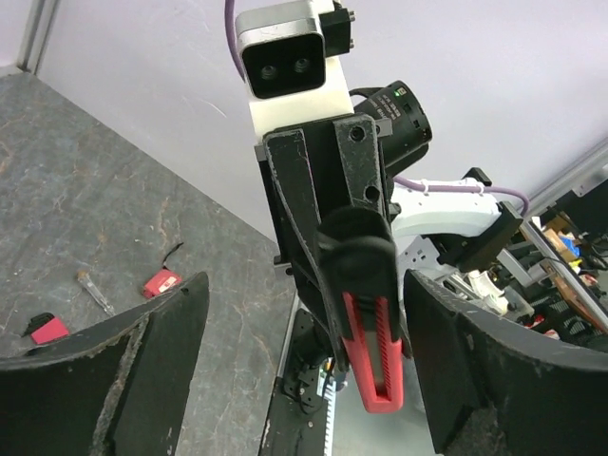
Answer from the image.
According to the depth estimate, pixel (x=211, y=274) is 71 centimeters from the camera.
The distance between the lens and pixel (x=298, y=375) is 66 centimeters.
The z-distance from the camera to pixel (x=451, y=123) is 75 centimeters.
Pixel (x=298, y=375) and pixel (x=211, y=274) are 25 centimeters apart.
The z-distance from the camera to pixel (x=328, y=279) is 12 centimeters.
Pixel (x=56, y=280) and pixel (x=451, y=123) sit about 74 centimeters from each other.
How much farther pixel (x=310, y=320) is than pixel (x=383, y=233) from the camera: 67 centimeters.
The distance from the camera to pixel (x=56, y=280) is 51 centimeters.
